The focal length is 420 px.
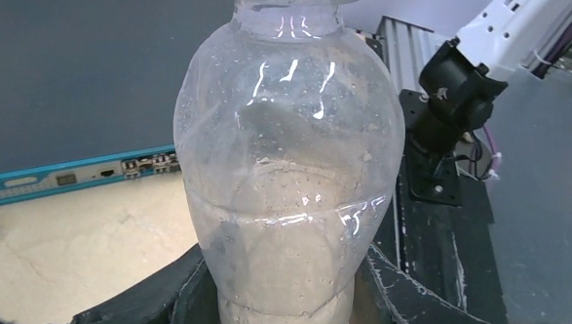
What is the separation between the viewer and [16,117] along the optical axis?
41.3cm

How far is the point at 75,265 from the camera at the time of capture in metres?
0.381

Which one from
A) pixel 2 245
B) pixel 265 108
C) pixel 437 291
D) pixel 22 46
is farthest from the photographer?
pixel 22 46

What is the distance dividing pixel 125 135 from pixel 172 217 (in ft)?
0.309

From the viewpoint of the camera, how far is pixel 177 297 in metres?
0.088

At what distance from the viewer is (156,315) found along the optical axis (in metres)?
0.076

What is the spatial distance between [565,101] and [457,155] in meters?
0.329

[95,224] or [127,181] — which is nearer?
[95,224]

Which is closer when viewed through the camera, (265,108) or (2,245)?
(265,108)

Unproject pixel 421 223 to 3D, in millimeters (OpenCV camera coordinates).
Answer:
(160, 73, 485)

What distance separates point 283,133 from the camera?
8.5 centimetres

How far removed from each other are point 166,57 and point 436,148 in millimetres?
354

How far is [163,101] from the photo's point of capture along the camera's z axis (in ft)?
1.529

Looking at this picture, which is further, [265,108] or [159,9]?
[159,9]

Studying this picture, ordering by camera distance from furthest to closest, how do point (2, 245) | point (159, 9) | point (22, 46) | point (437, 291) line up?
point (159, 9) > point (22, 46) > point (437, 291) > point (2, 245)

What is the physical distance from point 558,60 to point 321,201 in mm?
915

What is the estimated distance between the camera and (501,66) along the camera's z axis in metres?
0.429

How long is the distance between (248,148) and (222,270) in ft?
0.103

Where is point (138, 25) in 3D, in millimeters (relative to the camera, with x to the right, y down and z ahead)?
(-181, -168, 533)

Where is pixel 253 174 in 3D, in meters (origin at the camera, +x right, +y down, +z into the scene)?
(-0.007, 0.003, 0.088)

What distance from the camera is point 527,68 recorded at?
760 mm

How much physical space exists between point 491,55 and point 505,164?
21.6 cm

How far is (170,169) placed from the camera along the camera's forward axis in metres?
0.452
